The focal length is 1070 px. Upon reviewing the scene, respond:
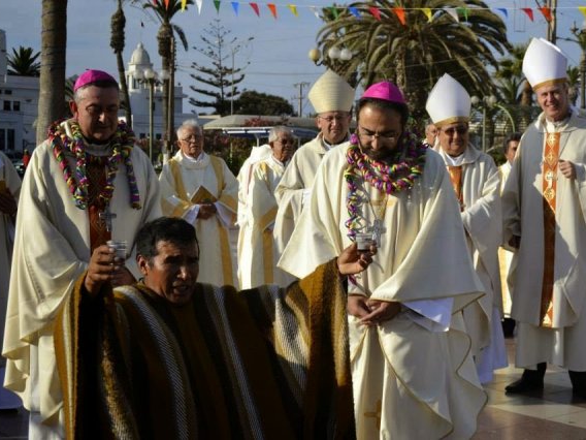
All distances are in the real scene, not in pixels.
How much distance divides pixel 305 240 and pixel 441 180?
0.72 metres

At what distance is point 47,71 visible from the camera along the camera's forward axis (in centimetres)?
1125

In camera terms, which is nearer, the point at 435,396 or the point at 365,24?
the point at 435,396

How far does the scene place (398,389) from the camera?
5076 millimetres

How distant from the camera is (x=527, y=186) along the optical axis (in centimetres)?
771

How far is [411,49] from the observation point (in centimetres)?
3047

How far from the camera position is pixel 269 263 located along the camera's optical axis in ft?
32.8

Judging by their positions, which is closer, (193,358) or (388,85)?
(193,358)

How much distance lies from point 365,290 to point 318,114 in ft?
10.7

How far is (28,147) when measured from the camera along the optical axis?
64.0 metres

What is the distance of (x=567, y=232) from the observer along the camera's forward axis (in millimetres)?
7502

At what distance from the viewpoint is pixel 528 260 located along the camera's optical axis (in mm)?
7652

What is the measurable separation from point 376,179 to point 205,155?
5.08 m

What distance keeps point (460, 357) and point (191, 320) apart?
82.6 inches

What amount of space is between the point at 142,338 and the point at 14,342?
7.01 feet

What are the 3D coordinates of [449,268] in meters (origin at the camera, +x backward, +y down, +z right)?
(-4.97, 0.22, 0.73)

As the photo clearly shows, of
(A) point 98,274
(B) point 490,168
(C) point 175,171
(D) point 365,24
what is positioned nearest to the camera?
(A) point 98,274

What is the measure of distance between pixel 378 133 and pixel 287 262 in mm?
824

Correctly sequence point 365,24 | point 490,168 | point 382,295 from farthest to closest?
point 365,24
point 490,168
point 382,295

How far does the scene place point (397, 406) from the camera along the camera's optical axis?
16.6 ft

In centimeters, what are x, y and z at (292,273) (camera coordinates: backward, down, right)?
(-523, 26, 0)

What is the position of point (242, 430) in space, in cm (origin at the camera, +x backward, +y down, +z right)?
(-362, 71, -17)

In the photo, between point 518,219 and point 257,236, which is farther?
point 257,236
